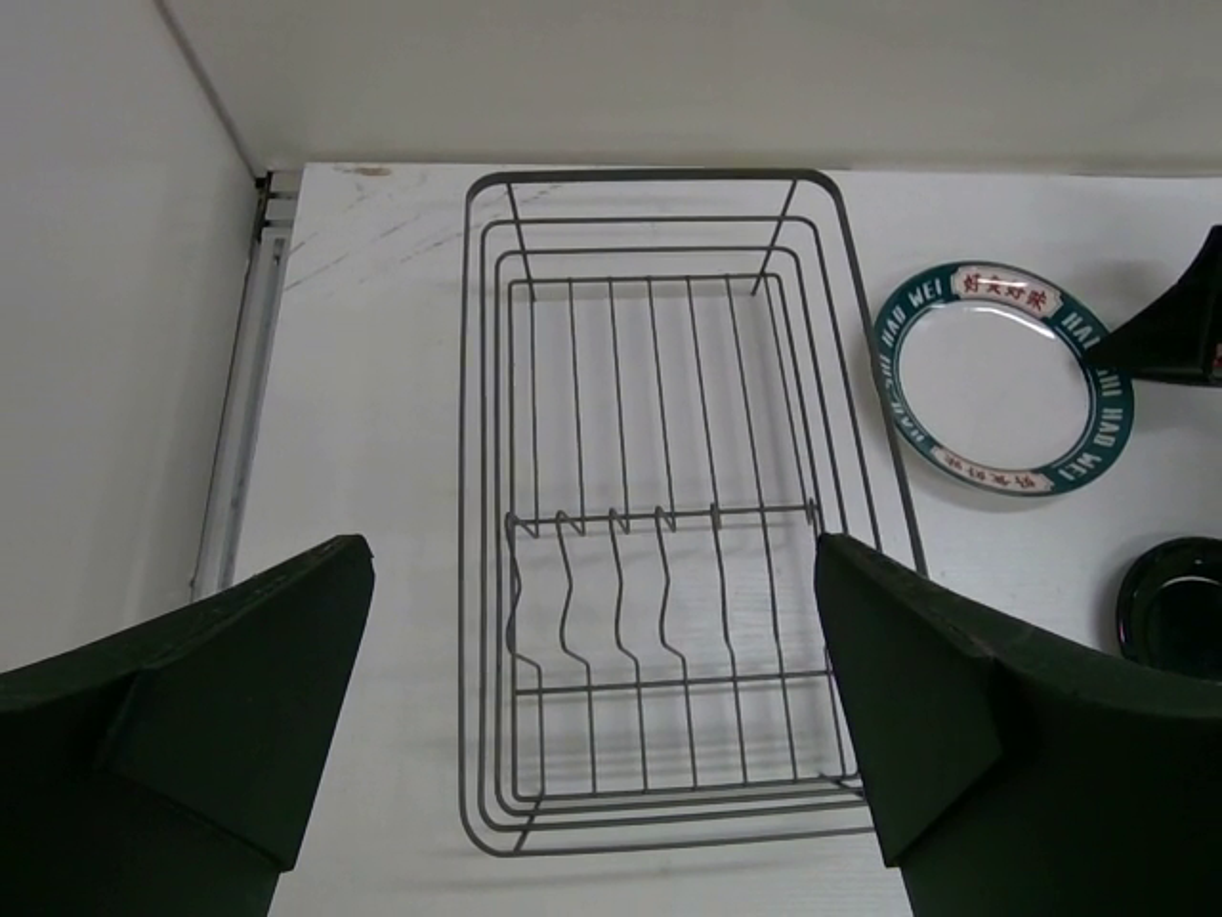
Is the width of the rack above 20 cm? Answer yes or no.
Yes
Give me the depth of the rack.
Approx. 54.9 cm
